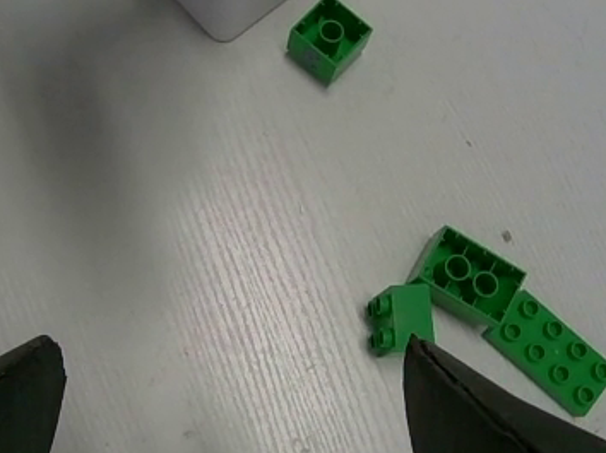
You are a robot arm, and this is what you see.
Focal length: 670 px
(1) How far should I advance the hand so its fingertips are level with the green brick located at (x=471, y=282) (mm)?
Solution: 128 millimeters more.
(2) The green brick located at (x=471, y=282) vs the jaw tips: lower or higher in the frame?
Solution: In the frame, the green brick located at (x=471, y=282) appears higher than the jaw tips.
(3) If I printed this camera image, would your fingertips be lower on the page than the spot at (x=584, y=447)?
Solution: No.
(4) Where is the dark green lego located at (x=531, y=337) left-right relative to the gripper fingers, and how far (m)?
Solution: It's 0.144 meters right.
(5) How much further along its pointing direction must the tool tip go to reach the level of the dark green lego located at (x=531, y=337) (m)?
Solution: 0.112 meters or so.
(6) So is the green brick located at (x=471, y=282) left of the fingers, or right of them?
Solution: My answer: right.
